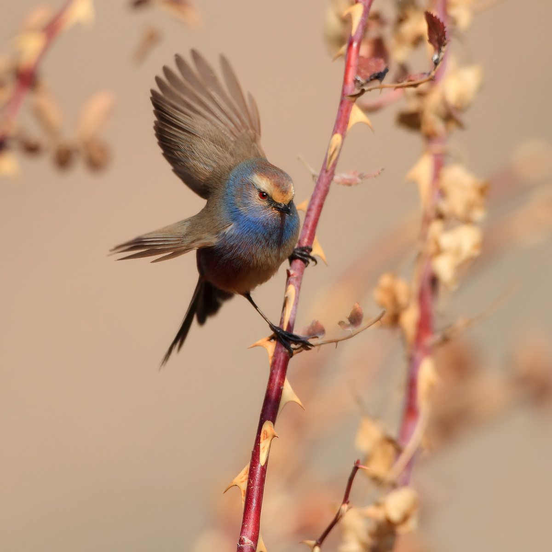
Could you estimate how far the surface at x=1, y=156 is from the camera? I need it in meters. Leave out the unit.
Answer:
0.286
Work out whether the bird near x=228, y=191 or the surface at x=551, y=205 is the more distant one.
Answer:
bird near x=228, y=191
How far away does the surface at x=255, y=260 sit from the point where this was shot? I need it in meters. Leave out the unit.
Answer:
0.339
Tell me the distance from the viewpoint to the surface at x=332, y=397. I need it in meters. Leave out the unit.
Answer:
0.305
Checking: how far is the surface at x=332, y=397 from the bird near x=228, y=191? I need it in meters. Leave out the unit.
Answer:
0.082
